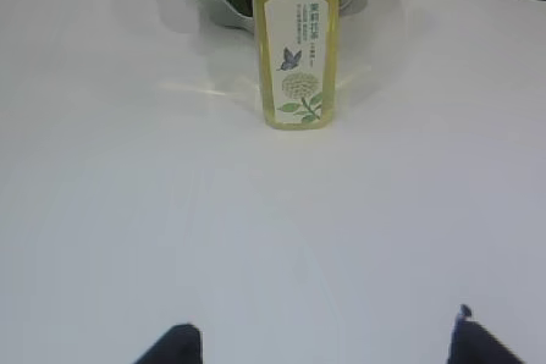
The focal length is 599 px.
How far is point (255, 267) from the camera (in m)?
0.41
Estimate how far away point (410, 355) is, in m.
0.37
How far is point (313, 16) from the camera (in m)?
0.42
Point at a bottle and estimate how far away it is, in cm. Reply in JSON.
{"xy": [297, 39], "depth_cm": 43.1}
